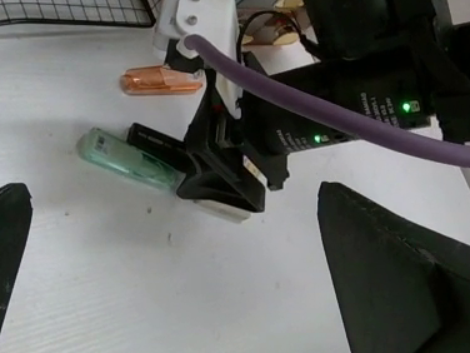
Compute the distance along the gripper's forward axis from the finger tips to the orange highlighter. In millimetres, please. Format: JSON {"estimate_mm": 239}
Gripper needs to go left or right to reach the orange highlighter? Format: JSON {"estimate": "left"}
